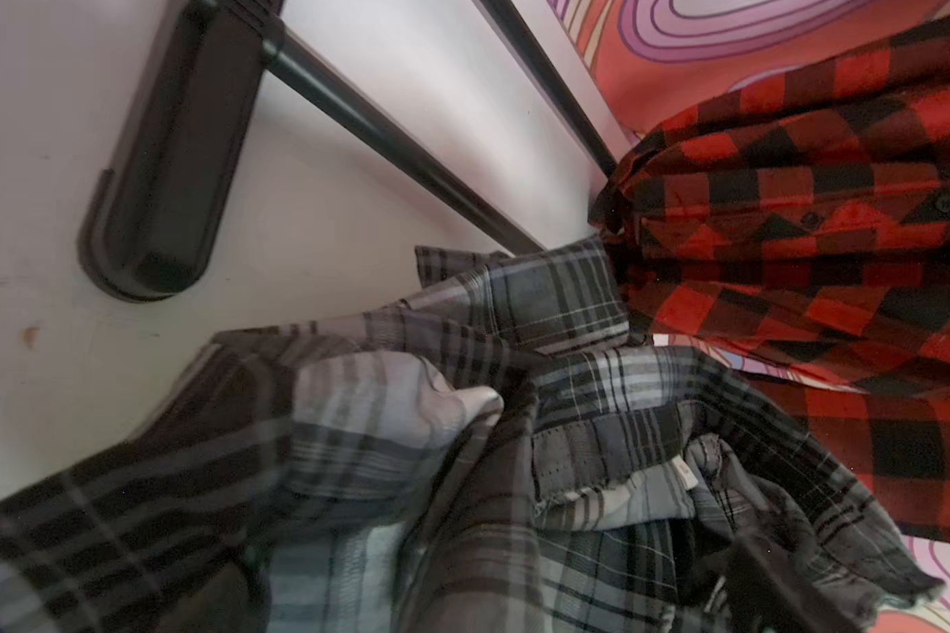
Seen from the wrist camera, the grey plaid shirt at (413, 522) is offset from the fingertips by 0.015 metres to the left.
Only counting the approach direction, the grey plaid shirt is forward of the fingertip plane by 0.025 metres.
